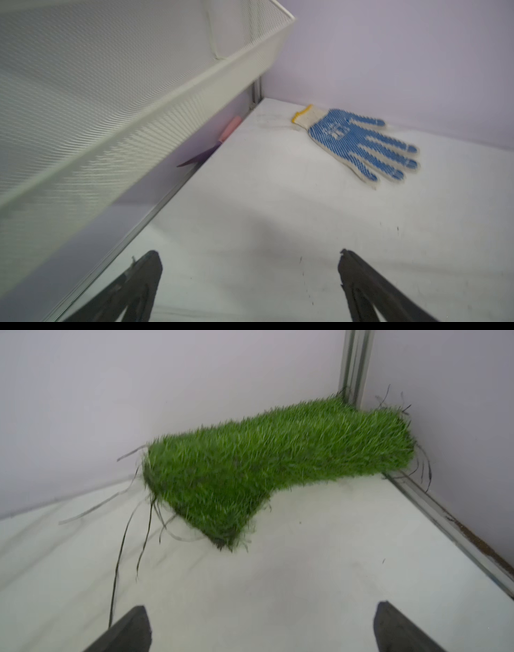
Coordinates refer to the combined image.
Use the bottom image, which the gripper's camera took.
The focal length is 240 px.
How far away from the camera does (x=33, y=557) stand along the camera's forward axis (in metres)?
0.285

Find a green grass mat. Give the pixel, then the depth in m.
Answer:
(275,459), 0.268 m

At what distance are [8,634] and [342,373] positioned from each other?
0.521 m

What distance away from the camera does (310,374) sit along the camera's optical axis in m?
0.381

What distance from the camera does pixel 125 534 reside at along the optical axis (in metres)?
0.293

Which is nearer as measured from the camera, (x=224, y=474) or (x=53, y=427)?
(x=224, y=474)

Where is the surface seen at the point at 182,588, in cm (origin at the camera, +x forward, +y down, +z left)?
(24.4, 9.3, 7.7)

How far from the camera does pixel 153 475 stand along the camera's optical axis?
0.251 m

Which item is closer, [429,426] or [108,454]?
[429,426]

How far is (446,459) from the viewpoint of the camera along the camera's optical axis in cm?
29.2

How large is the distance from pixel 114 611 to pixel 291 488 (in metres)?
0.233

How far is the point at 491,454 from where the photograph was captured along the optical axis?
246 mm

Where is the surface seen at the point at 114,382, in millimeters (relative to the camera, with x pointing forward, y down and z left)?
(296, -129, 182)

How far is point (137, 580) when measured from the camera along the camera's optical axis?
10.01 inches

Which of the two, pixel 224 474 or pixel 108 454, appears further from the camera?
pixel 108 454

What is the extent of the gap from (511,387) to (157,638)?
1.282ft

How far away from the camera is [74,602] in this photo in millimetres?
245

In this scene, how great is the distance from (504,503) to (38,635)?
484 millimetres
